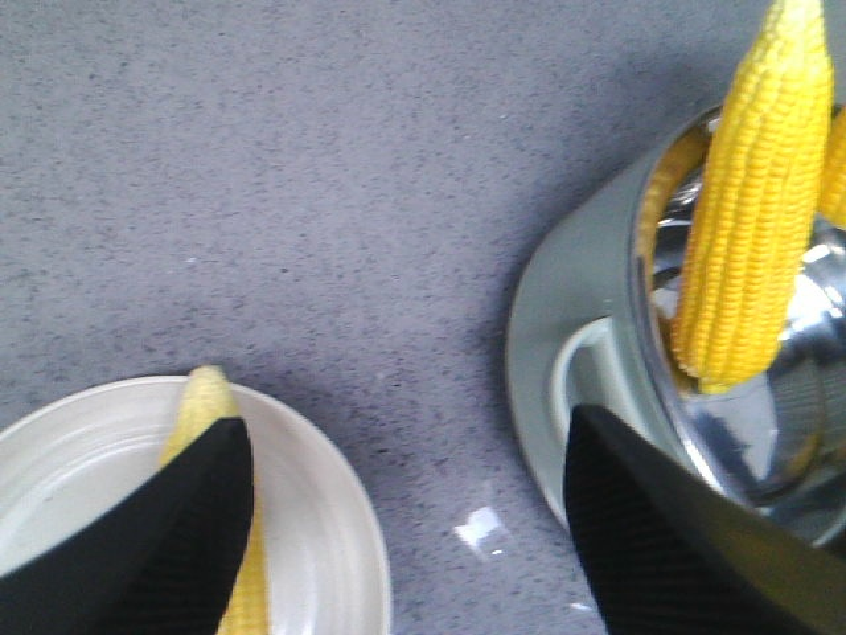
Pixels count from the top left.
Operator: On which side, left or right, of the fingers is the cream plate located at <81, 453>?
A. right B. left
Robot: B. left
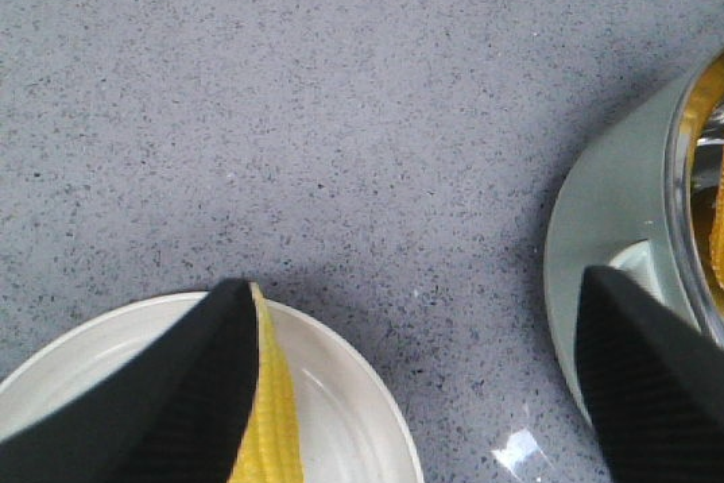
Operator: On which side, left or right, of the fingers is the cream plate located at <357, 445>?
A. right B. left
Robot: B. left
